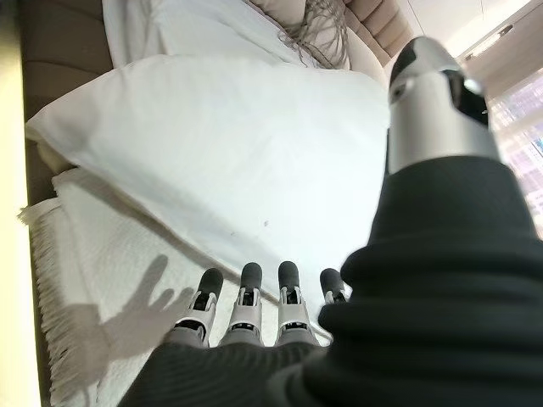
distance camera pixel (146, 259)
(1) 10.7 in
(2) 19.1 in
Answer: 1
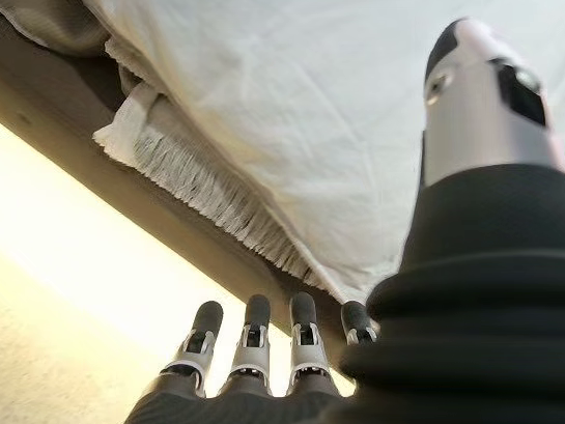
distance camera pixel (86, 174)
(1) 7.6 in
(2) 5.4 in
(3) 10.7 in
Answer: 3
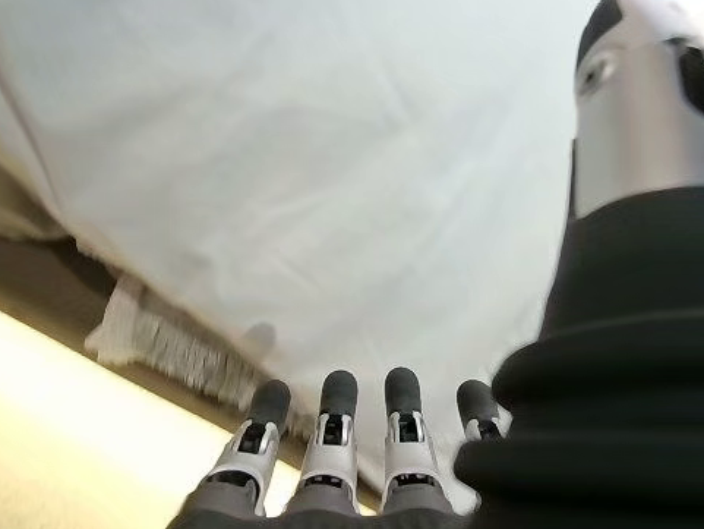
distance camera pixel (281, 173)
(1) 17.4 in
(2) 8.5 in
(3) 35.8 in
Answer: 2
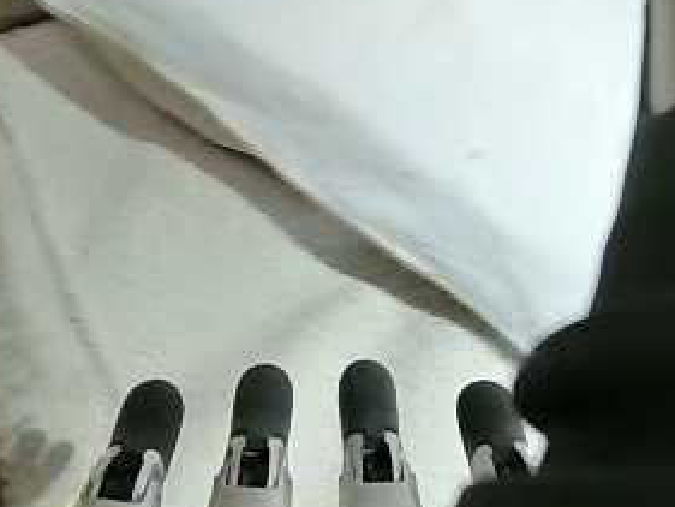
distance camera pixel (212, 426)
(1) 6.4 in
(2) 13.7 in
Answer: 2
